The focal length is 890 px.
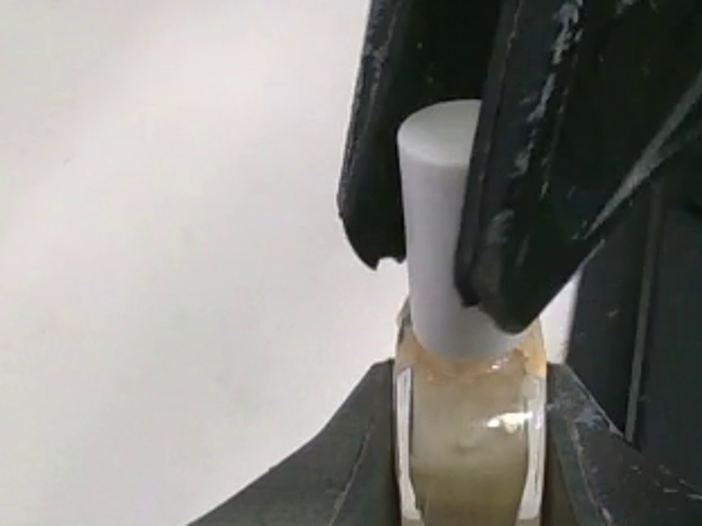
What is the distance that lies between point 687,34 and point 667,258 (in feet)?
1.146

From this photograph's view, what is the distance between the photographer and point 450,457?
0.118m

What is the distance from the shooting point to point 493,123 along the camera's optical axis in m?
0.096

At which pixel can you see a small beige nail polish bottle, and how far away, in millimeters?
[470, 481], 119 millimeters

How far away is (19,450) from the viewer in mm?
371

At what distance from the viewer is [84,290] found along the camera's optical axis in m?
0.416

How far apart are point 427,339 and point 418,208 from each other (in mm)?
23

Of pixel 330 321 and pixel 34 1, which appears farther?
pixel 34 1

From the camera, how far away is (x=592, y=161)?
10.4 centimetres

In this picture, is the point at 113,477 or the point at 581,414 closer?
the point at 581,414

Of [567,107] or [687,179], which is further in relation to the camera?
[687,179]

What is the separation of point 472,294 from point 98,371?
1.020 feet

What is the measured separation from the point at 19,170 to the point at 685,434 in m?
0.339

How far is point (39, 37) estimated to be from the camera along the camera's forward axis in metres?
0.509

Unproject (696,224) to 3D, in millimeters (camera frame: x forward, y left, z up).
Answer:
(446, -181, 20)

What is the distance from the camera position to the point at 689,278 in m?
0.426

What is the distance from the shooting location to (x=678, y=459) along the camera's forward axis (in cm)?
37.0

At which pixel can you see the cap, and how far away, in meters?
[441,211], 0.106 meters

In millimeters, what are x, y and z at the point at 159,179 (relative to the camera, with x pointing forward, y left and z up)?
(455, 92, 41)
